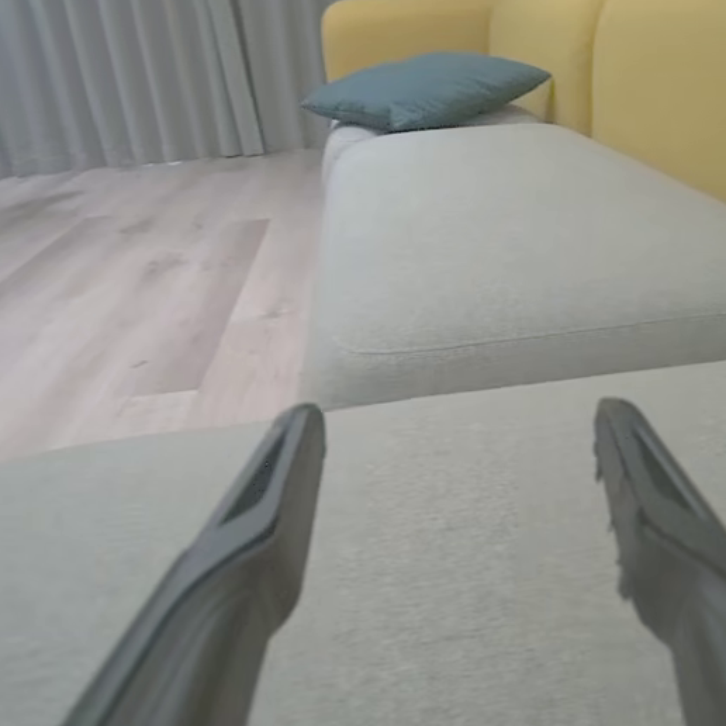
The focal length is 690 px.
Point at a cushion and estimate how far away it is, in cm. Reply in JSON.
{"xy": [428, 92], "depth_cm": 160.3}
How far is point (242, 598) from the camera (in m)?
0.075
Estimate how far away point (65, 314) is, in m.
1.661
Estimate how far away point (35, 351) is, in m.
1.484
